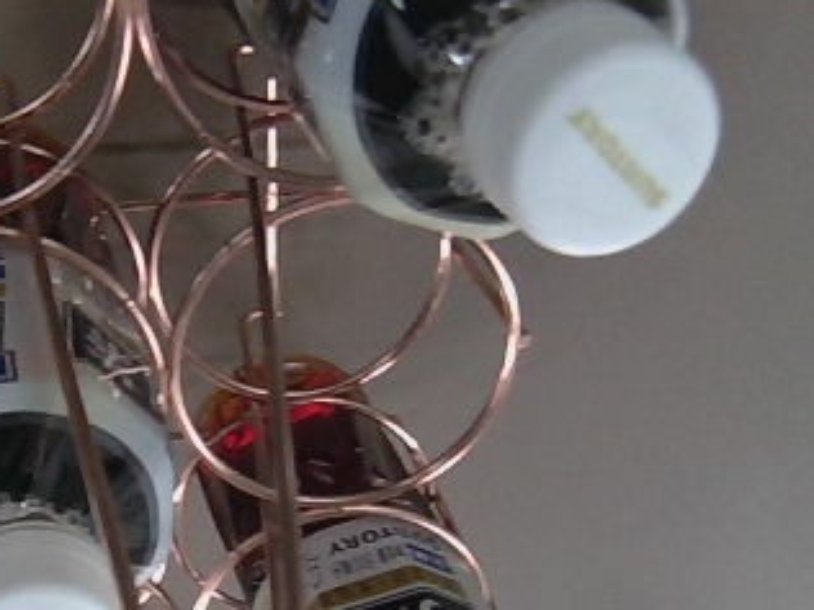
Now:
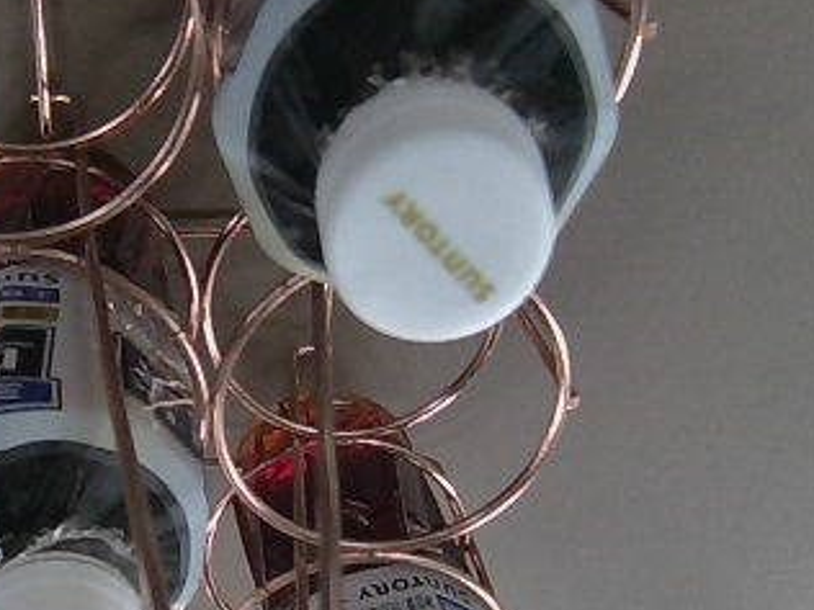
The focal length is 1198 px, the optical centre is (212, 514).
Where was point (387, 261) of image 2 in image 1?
moved
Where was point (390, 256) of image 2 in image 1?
moved
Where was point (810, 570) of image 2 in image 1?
[734, 557]
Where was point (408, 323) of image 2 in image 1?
moved
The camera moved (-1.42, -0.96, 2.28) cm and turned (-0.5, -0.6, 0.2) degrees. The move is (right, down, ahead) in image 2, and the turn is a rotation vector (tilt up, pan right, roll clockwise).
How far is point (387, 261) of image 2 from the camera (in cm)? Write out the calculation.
Match in image 1: it moved, so can't triangulate
Estimated depth ~ 20.7 cm
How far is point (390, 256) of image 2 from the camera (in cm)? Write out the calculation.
Match in image 1: it moved, so can't triangulate
Estimated depth ~ 20.7 cm
